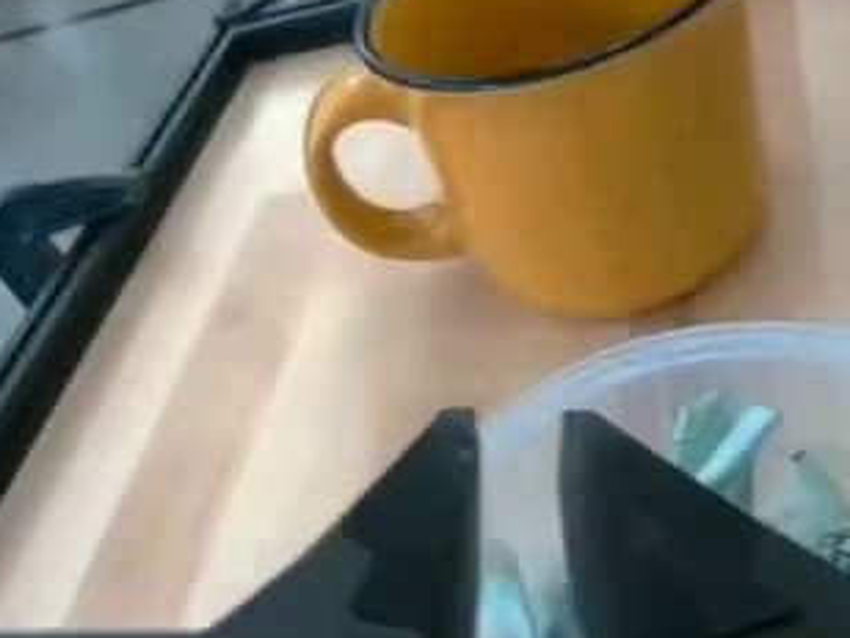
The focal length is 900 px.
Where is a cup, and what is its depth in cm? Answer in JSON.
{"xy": [550, 20], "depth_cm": 29.3}
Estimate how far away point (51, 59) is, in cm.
309.1
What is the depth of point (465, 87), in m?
0.216
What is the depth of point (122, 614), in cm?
25.8
